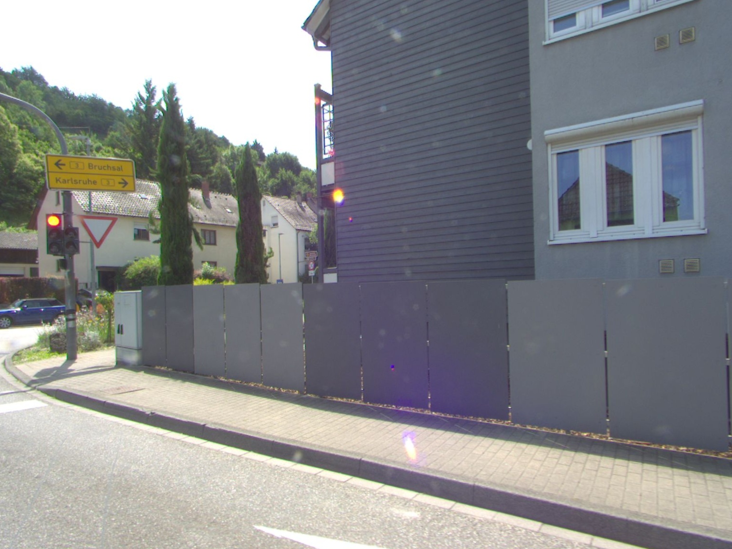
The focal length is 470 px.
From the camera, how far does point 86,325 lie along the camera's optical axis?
40.6 ft

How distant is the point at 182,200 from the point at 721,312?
973 centimetres

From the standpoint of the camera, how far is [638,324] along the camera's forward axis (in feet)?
13.8

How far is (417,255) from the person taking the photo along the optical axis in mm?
8928

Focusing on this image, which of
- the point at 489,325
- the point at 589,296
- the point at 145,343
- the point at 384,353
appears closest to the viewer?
the point at 589,296

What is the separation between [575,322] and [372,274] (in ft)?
17.6

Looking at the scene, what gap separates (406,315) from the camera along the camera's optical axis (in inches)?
213

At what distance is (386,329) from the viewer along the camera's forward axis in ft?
18.2

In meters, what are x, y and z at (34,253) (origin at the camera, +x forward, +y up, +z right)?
(45.21, 1.94, -31.72)

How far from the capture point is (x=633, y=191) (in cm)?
616

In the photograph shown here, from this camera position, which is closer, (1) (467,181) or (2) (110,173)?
(1) (467,181)

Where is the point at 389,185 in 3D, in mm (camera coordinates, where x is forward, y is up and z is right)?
(9298, 1676, 464)

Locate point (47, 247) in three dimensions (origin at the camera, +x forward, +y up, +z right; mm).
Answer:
(39711, 2135, -26821)

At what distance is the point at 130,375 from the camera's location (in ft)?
25.9

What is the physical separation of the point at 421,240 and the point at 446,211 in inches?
27.9

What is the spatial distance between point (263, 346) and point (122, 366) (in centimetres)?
390

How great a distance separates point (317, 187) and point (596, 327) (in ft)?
28.2

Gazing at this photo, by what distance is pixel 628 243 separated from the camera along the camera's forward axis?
593 centimetres

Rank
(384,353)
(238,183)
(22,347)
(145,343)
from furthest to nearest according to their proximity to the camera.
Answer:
1. (22,347)
2. (238,183)
3. (145,343)
4. (384,353)

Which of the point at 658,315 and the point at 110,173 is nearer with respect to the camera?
the point at 658,315

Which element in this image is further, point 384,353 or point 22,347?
point 22,347

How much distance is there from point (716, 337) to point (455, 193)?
5.18 metres

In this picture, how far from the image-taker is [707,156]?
5491 mm
